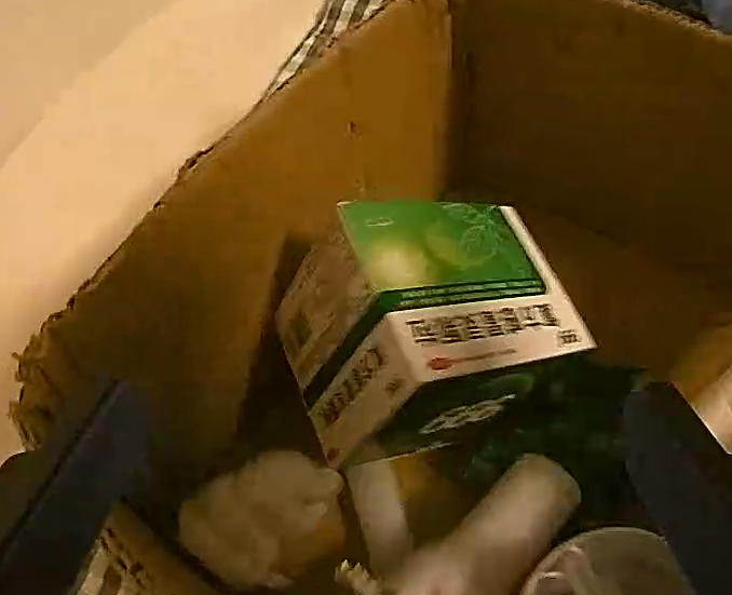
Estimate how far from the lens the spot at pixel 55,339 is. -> Approx. 15.9 centimeters.
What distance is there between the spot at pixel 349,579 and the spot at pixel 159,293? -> Approx. 12.3 centimeters.
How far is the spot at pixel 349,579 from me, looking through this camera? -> Approx. 22.8 centimeters.
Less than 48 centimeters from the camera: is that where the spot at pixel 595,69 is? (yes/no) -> Yes.
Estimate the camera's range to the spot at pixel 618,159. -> Approx. 28.4 centimeters.
